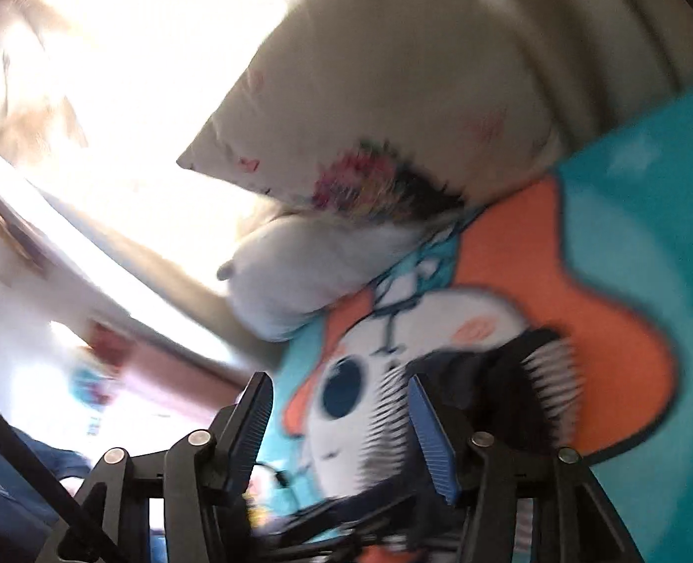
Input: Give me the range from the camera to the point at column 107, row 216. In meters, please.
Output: That's 0.620 meters.
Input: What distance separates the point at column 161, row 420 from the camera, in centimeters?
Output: Roughly 138.1 centimeters.
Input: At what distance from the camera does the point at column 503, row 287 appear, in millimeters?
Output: Roughly 240 millimeters.
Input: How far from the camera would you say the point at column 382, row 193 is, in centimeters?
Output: That's 29.2 centimeters.
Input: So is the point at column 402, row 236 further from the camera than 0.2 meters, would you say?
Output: Yes
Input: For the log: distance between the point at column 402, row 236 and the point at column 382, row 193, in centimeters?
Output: About 9.2 centimeters, straight-line.
